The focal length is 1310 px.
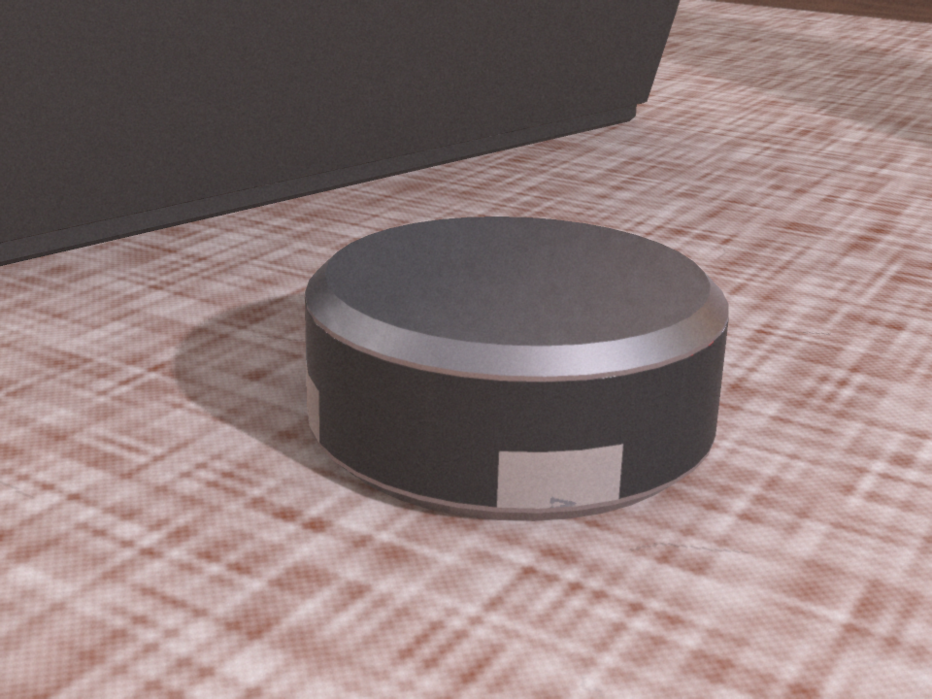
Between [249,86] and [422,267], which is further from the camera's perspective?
[249,86]

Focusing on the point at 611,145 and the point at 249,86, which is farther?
the point at 611,145

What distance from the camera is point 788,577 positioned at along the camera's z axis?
0.746 feet

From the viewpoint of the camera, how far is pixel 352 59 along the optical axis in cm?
41.5

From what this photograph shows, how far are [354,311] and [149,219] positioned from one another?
0.169 metres

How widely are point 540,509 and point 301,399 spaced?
0.074m

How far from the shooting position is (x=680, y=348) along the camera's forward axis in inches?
9.38

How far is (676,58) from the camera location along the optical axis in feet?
2.262

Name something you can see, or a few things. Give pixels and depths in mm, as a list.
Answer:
- can (514,365): 228 mm

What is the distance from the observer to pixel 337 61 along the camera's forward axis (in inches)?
16.16

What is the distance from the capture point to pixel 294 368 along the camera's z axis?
305 mm

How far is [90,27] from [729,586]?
222 mm

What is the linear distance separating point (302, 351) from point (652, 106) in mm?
311

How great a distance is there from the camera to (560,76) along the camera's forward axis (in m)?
0.497

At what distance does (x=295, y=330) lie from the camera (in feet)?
1.070

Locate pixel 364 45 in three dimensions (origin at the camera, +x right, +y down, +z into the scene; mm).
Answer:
(-32, -96, 415)

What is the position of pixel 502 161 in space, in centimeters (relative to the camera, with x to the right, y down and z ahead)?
(1.3, -6.9, 48.4)

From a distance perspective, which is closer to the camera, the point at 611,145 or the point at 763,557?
the point at 763,557
